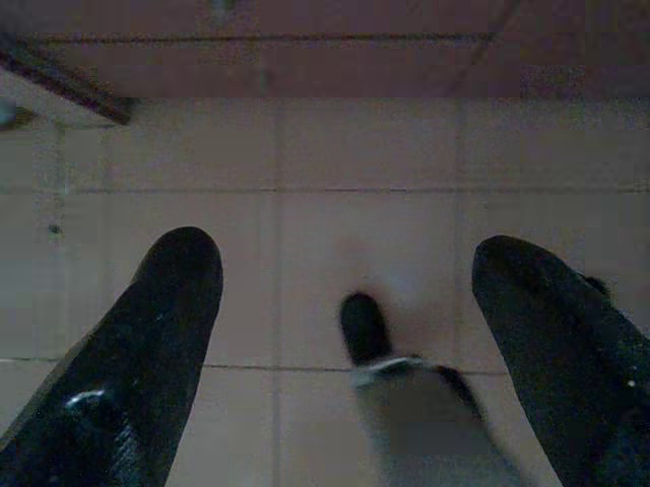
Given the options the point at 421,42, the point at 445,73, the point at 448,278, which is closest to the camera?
the point at 421,42

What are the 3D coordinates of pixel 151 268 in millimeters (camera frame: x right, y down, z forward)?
(-34, 5, 79)

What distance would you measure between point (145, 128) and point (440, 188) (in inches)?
19.33

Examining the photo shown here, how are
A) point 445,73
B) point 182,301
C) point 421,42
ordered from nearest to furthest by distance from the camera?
point 182,301
point 421,42
point 445,73

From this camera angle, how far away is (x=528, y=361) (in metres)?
0.08

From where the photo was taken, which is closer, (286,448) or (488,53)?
(488,53)

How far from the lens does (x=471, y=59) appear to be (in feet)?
1.70

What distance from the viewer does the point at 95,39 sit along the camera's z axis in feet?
1.55

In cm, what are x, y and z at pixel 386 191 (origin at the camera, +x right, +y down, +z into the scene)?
(9.2, -8.1, 65.5)

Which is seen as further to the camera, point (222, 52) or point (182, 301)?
point (222, 52)

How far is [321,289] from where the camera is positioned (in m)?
0.66

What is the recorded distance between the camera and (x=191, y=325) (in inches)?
3.05

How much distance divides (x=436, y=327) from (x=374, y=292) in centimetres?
11.3

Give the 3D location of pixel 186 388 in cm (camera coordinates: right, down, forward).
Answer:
(-2.7, 2.8, 7.7)

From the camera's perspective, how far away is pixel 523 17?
0.42 metres

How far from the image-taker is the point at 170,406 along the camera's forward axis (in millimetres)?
69

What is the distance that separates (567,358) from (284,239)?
61.0 cm

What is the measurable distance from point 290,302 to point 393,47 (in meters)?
0.40

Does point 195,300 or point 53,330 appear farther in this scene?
point 53,330

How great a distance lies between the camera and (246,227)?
67.0cm

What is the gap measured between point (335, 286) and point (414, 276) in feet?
0.42

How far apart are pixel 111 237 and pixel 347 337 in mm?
425

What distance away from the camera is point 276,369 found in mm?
672
